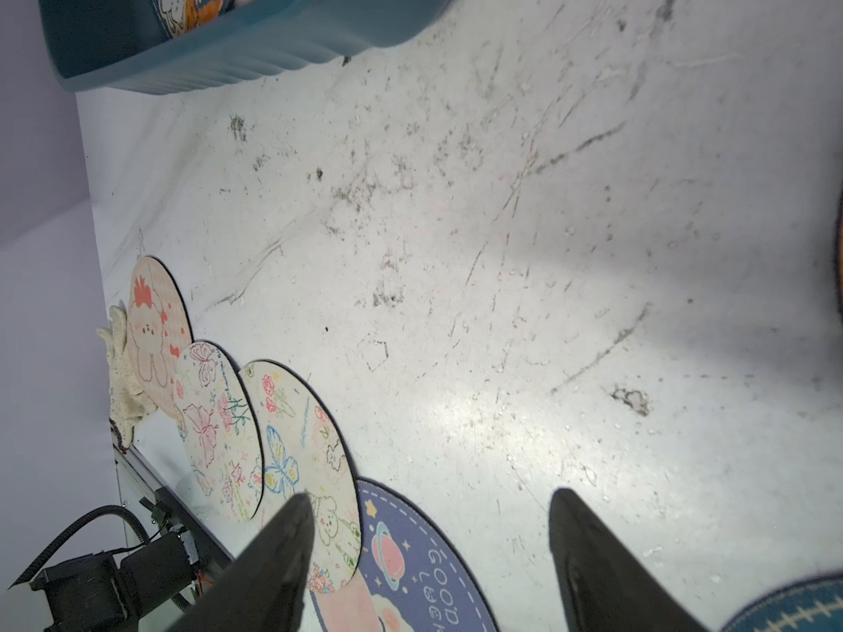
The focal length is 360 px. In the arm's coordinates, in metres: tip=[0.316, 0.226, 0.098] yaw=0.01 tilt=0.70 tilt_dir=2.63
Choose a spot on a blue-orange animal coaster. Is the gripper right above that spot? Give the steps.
Blue-orange animal coaster: at (411, 589)
Spot straight below the gripper: (538, 408)
Gap right in the picture ≈ -0.074 m
Gap up in the picture ≈ -0.129 m
Picture right, in the arm's axes = (cos(yaw), sin(yaw)) = (cos(0.01), sin(0.01)) = (1.000, 0.010)
Picture up, in the arm's axes = (-sin(yaw), cos(yaw)) = (-0.010, 1.000)
Move = gap right * picture right + gap up * picture up = -0.074 * (1.000, 0.010) + (-0.129) * (-0.010, 1.000) = (-0.073, -0.130) m
Goal = tip + move = (0.316, 0.226) + (-0.073, -0.130) = (0.243, 0.096) m
Distance to move = sqrt((-0.073)^2 + (-0.130)^2) = 0.149 m
Lined up (within 0.02 m)? 0.149 >= 0.02, so no
